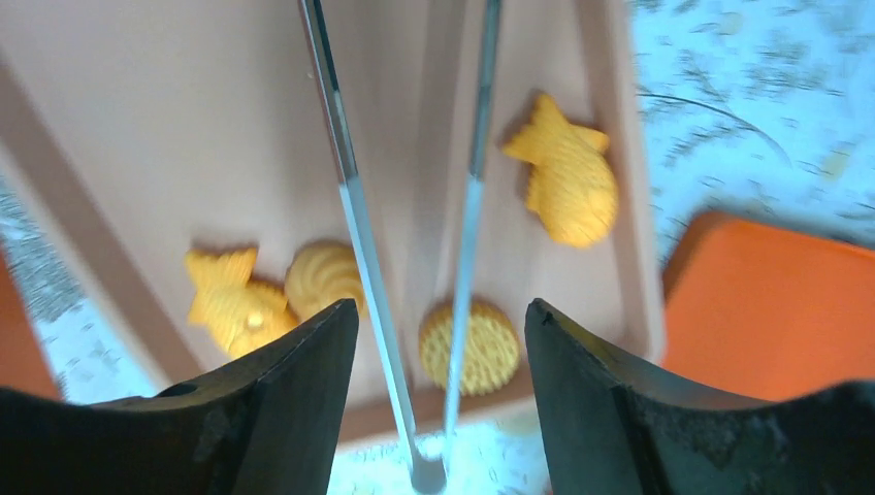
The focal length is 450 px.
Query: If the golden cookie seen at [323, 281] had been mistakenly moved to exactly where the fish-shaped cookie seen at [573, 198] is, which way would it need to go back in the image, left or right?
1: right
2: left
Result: 2: left
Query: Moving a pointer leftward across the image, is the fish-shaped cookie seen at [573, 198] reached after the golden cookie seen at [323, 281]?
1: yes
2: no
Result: 2: no
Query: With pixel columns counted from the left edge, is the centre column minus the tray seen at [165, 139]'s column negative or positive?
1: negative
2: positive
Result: 2: positive
